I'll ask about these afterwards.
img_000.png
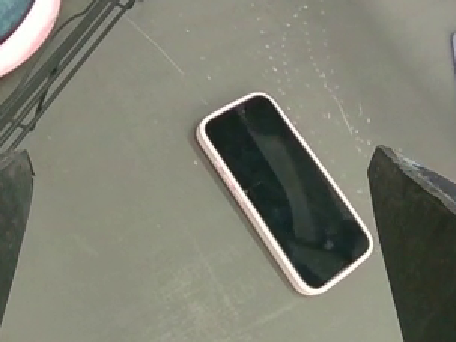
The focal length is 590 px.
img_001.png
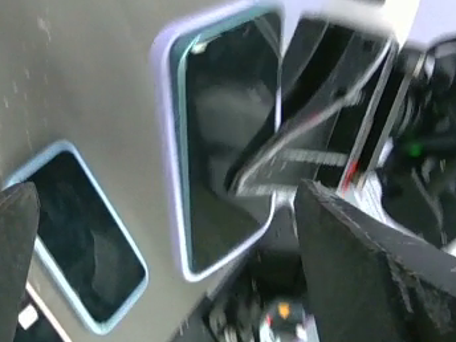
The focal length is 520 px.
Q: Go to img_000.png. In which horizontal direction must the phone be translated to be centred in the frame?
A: left
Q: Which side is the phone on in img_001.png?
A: left
